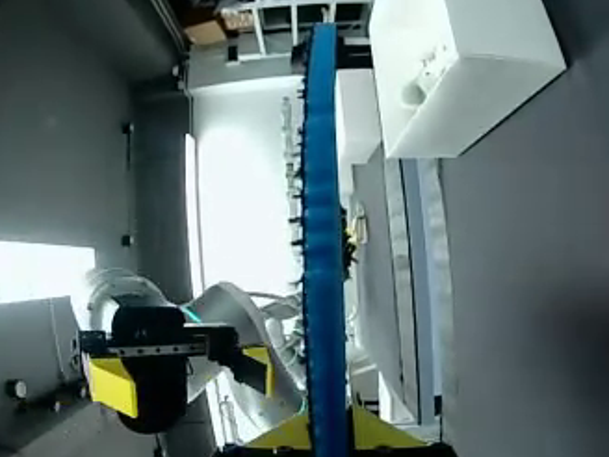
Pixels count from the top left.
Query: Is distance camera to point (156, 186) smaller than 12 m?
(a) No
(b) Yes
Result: (b)
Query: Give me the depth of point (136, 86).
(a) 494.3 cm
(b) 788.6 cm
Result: (a)
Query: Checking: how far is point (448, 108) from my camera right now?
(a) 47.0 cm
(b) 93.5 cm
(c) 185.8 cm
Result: (a)
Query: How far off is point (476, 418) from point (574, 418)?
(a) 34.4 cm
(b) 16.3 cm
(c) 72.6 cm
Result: (a)
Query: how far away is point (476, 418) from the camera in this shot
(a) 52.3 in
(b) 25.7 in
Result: (b)
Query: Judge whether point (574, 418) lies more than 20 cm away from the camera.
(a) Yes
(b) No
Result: (a)
